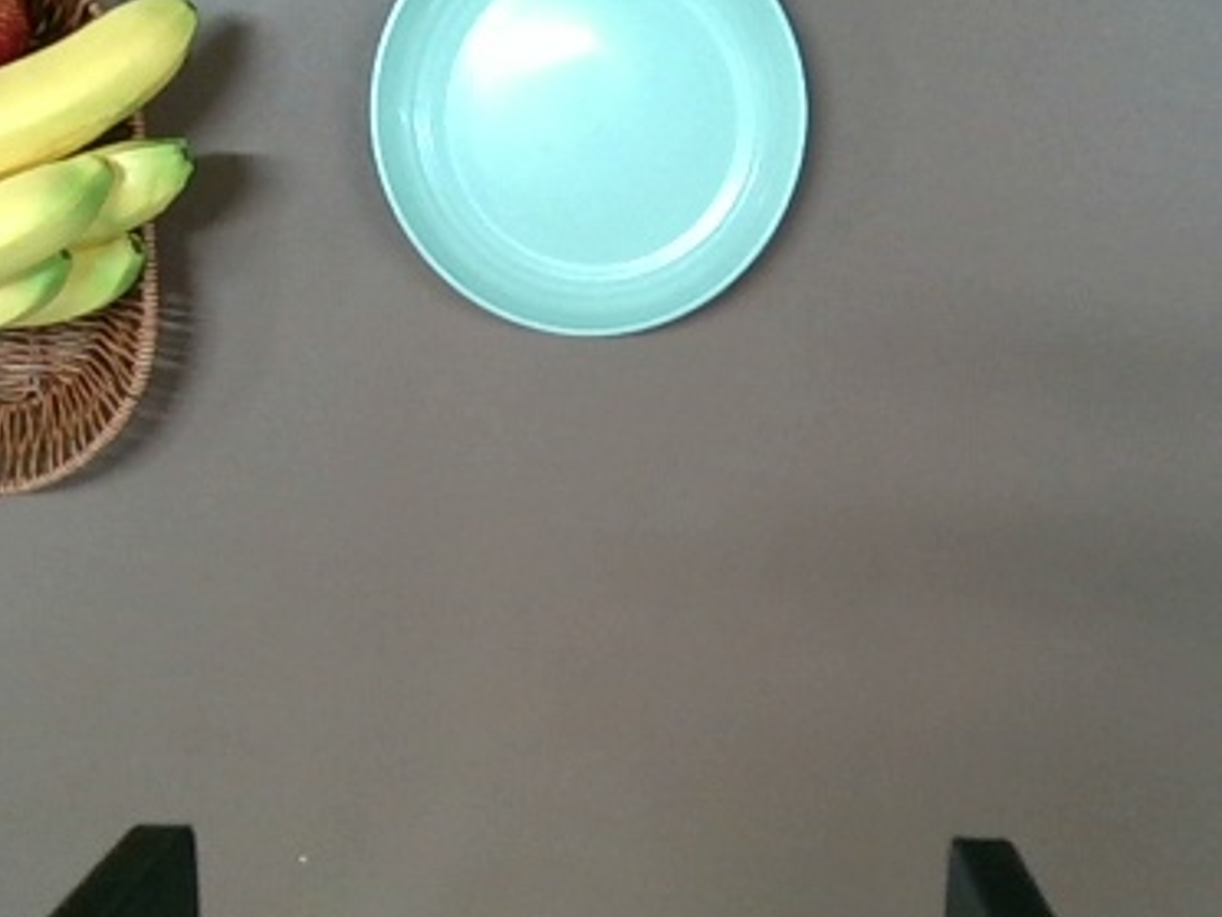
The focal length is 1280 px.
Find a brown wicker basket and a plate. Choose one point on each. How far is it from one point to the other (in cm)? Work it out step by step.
Brown wicker basket: pixel (4, 412), depth ≈ 63.7 cm
Plate: pixel (589, 77), depth ≈ 59.0 cm
Difference across the image ≈ 33.4 cm
Depth difference = 63.7 − 59.0 = 4.7 cm
Distance = √(difference across the image² + depth difference²) = √(33.4² + 4.7²) = 33.7 cm
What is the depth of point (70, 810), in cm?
70.1
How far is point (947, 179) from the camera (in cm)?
59.7
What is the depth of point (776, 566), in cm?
64.6
